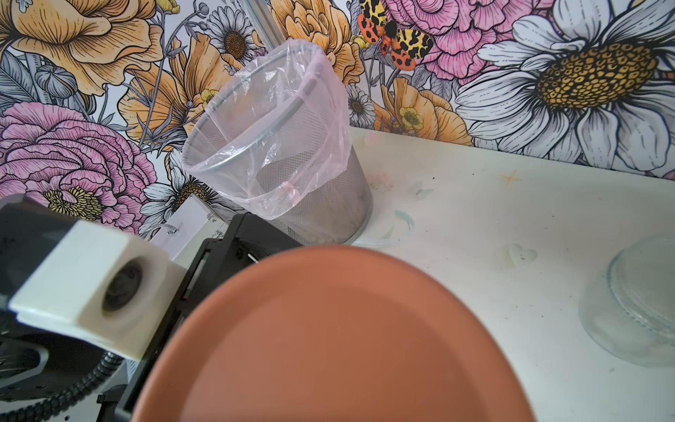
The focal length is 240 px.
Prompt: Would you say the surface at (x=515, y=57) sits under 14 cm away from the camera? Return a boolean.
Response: False

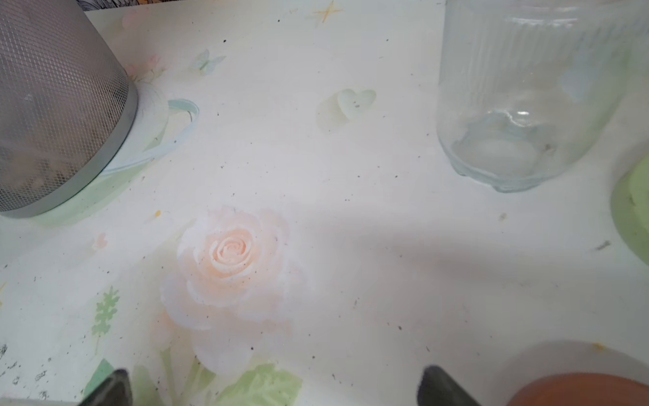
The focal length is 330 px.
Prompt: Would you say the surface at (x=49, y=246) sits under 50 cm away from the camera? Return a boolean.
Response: True

